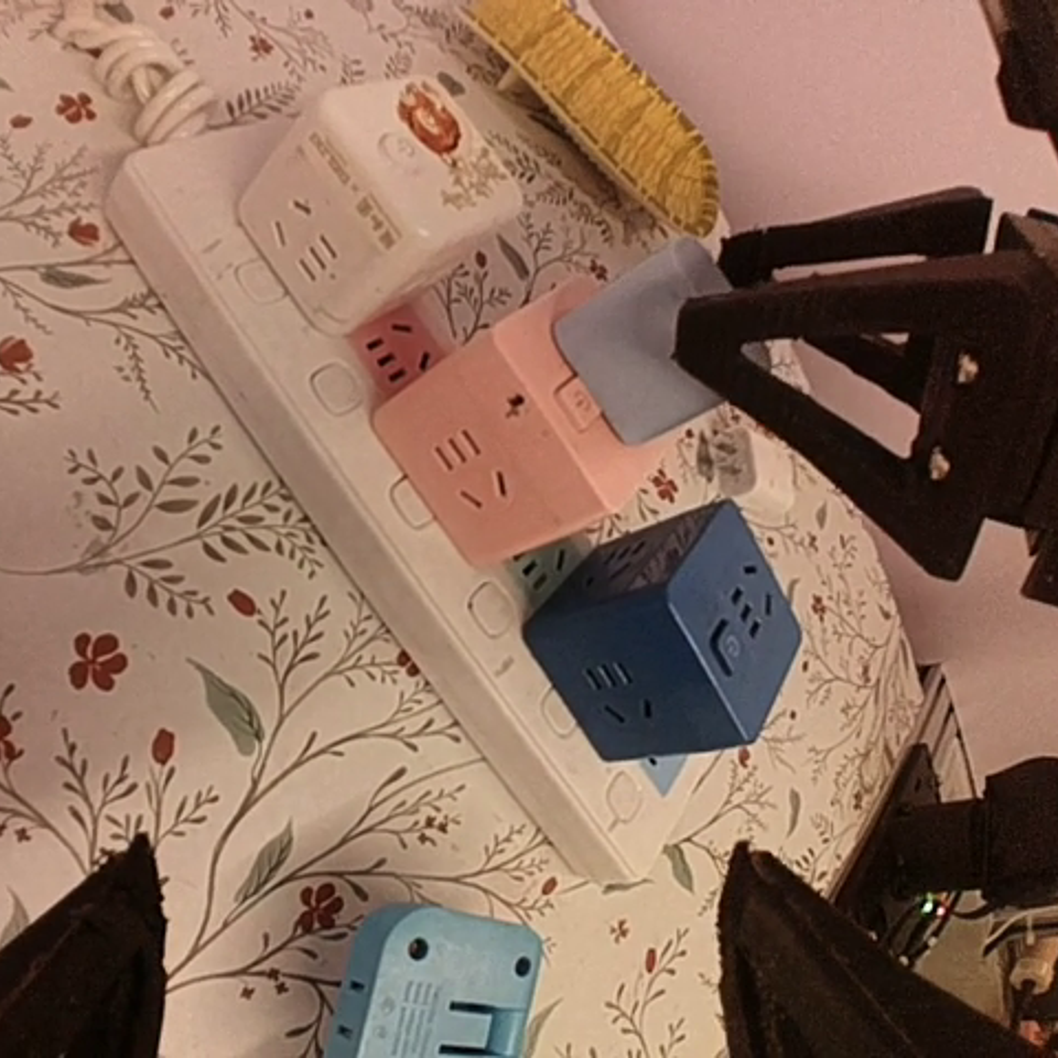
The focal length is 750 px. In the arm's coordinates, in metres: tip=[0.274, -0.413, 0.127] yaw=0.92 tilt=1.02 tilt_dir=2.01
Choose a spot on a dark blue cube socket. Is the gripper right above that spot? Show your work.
Dark blue cube socket: pixel (664, 640)
Going straight down, the gripper lands at: (177, 851)
Gap right in the image ≈ 0.104 m
Gap up in the image ≈ 0.059 m
Image right, in the arm's axes = (cos(yaw), sin(yaw)) = (cos(0.92), sin(0.92)) = (0.606, 0.796)
Image up, in the arm's axes = (-sin(yaw), cos(yaw)) = (-0.796, 0.606)
Move = gap right * image right + gap up * image up = 0.104 * (0.606, 0.796) + 0.059 * (-0.796, 0.606) = (0.016, 0.119) m
Target = tip + move = (0.274, -0.413) + (0.016, 0.119) = (0.290, -0.294) m
Length of the move = sqrt(0.016^2 + 0.119^2) = 0.120 m
Lined up (within 0.02 m)? 0.120 >= 0.02, so no
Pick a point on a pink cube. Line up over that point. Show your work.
Pink cube: pixel (503, 441)
Going straight down, the gripper lands at: (177, 851)
Gap right in the image ≈ 0.054 m
Gap up in the image ≈ 0.108 m
Image right, in the arm's axes = (cos(yaw), sin(yaw)) = (cos(0.92), sin(0.92)) = (0.606, 0.796)
Image up, in the arm's axes = (-sin(yaw), cos(yaw)) = (-0.796, 0.606)
Move = gap right * image right + gap up * image up = 0.054 * (0.606, 0.796) + 0.108 * (-0.796, 0.606) = (-0.053, 0.108) m
Target = tip + move = (0.274, -0.413) + (-0.053, 0.108) = (0.221, -0.305) m
Length of the move = sqrt((-0.053)^2 + 0.108^2) = 0.120 m
Lined up already (within 0.02 m)? 0.120 >= 0.02, so no
